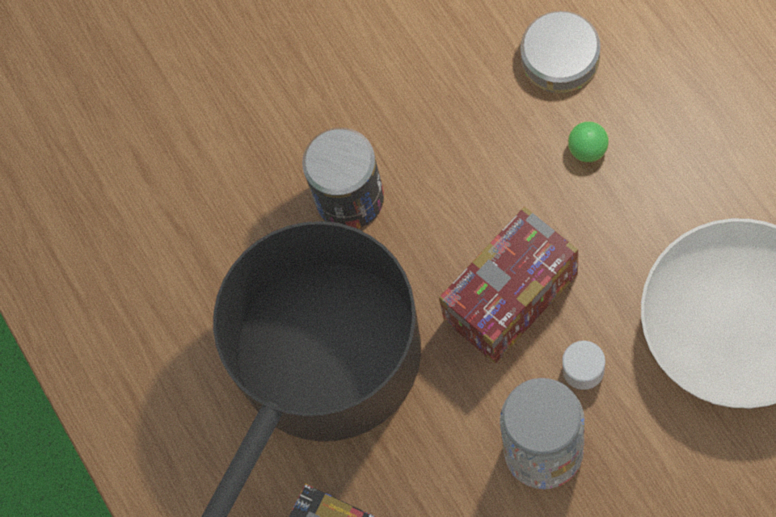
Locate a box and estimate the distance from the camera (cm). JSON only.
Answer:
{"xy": [509, 284], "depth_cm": 181.8}

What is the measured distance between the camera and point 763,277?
1.87m

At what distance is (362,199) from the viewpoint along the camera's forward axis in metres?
1.86

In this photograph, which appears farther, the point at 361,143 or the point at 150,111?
the point at 150,111

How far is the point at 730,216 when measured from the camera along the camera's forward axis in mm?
1901

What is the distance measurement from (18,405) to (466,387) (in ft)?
3.86

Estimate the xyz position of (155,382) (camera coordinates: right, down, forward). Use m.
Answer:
(-0.242, 0.129, 1.899)

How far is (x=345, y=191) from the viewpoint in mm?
1834

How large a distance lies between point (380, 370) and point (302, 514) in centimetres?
19.1

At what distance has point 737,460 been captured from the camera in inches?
71.43

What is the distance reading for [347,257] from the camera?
1.90 metres

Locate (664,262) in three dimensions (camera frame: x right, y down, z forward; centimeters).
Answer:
(28.1, 0.4, 184.9)

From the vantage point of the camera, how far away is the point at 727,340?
72.93 inches

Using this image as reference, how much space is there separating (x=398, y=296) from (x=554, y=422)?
0.27m

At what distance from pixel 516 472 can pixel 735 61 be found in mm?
515

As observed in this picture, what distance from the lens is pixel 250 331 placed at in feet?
6.25
